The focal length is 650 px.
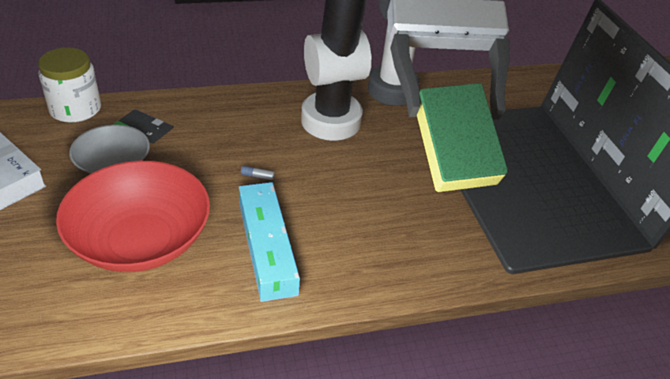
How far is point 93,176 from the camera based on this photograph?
0.90 metres

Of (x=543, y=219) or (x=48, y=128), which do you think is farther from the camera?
(x=48, y=128)

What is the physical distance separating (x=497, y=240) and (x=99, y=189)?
56.9 centimetres

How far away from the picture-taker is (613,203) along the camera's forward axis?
39.70 inches

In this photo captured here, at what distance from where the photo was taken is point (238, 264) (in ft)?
2.88

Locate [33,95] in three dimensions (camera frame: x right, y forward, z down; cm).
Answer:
(-105.3, 226.2, -32.7)

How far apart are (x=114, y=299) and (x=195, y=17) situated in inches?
83.60

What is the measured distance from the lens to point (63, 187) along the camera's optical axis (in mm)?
958

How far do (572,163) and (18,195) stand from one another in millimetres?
860

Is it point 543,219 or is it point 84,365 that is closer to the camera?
point 84,365

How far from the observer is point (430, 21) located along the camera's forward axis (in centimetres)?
72.2

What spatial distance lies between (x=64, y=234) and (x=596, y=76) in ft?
2.74

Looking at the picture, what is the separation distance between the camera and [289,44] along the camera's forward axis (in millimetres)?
2638

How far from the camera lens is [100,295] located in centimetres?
82.4

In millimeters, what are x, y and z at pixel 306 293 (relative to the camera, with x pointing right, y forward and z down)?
(-38, 851, 137)

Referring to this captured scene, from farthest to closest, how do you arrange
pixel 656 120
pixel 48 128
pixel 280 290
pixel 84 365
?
pixel 48 128 → pixel 656 120 → pixel 280 290 → pixel 84 365

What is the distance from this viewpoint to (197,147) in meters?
1.05

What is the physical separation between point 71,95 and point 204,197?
1.044ft

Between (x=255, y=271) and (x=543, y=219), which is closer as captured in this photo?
(x=255, y=271)

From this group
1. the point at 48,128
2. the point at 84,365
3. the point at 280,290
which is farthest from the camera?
the point at 48,128

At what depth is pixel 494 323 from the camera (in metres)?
1.71

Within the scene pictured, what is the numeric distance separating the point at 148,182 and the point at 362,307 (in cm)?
35.8

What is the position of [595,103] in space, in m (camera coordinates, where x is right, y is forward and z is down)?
(0.423, 1.052, -0.139)
